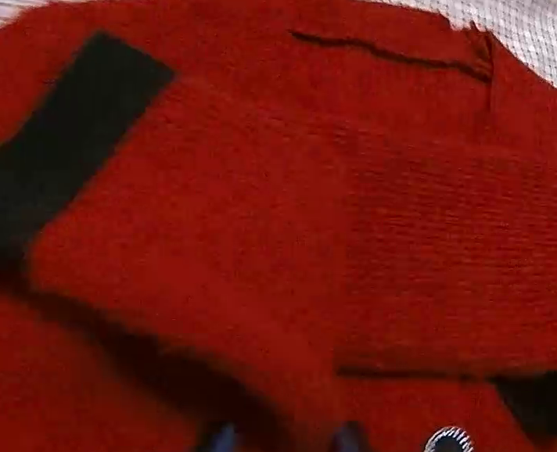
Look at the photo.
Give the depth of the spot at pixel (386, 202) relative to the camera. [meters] 0.250
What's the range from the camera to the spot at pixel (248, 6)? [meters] 0.294
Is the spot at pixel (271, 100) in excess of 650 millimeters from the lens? No.
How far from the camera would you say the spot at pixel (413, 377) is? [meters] 0.240
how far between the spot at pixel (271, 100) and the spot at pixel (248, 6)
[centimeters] 5.9
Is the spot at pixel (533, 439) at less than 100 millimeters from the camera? No.
